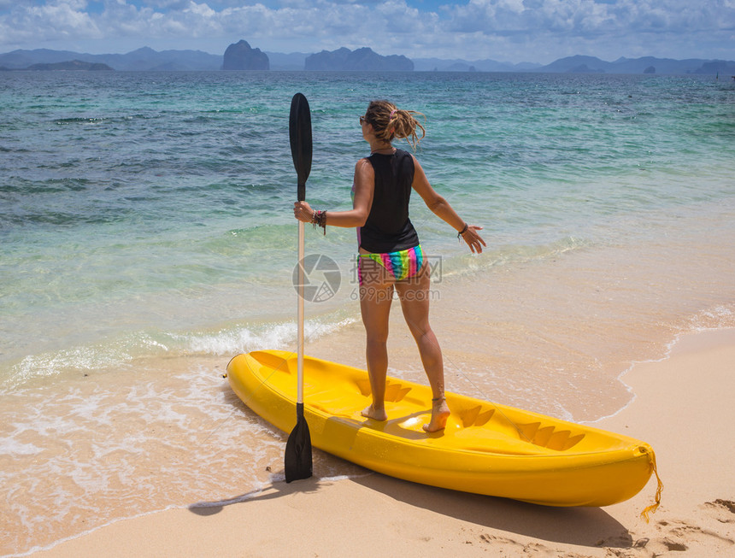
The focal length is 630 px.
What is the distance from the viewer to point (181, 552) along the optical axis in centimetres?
289

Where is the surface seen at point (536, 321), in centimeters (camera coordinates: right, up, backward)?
(163, -41, -608)

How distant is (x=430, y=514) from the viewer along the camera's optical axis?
3.18 m

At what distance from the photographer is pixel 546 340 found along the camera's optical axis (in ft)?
18.5

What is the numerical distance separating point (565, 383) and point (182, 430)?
9.23 ft

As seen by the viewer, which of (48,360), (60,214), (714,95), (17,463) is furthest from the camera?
(714,95)

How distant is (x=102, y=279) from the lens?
23.4 ft

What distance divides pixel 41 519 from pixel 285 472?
125cm

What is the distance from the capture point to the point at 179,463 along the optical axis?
376 centimetres

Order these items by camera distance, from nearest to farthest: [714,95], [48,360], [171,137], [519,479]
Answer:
[519,479]
[48,360]
[171,137]
[714,95]

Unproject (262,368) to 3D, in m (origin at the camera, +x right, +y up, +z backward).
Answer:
(-0.77, -0.66, -4.61)

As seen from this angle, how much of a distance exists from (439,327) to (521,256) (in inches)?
115

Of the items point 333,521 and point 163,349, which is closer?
point 333,521

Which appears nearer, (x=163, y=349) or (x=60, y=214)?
(x=163, y=349)

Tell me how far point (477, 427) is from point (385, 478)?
2.10ft

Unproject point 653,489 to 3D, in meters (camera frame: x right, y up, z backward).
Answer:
(1.51, -1.11, -3.31)

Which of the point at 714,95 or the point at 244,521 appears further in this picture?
the point at 714,95

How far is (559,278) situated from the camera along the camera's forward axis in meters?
7.47

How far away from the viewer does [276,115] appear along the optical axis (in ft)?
87.8

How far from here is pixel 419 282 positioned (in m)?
3.50

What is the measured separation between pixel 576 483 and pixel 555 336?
2.93 meters

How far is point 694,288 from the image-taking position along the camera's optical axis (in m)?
7.00

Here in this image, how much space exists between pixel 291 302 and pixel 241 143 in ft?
41.3
